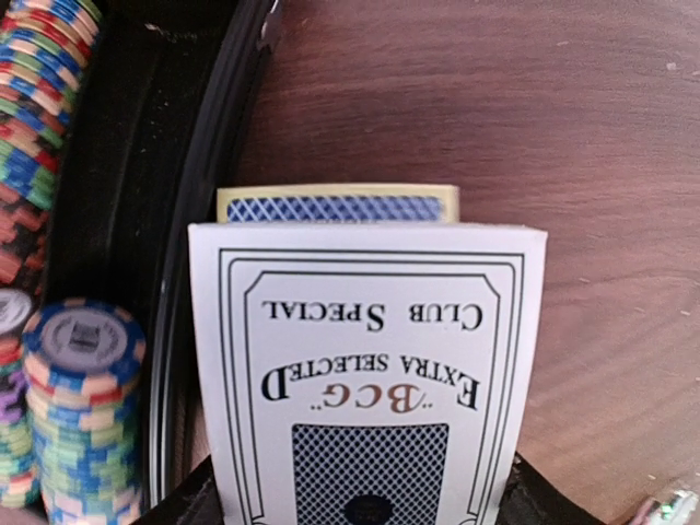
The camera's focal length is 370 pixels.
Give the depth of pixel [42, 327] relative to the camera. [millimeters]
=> Depth: 80 mm.
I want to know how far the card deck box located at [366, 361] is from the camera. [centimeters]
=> Looks like 5.9 cm.
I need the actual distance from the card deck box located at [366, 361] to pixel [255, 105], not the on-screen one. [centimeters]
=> Close to 9.0 cm.
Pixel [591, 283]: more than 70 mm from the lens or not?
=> Yes
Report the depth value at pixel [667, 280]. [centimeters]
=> Estimated at 12.4 cm.
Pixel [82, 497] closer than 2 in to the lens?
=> No
